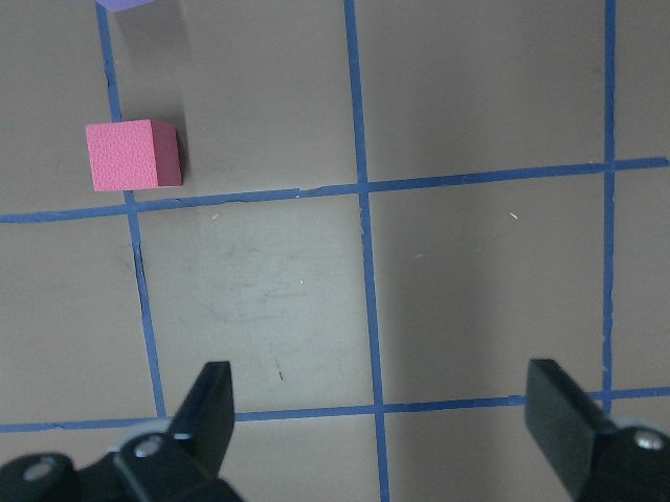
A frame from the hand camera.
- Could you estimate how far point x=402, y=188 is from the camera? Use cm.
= 48.8
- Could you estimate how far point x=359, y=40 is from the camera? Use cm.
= 46.6
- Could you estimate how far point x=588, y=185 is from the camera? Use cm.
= 47.8
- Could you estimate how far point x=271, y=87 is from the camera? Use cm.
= 47.7
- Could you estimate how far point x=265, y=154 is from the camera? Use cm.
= 48.9
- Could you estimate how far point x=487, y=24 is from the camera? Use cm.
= 45.7
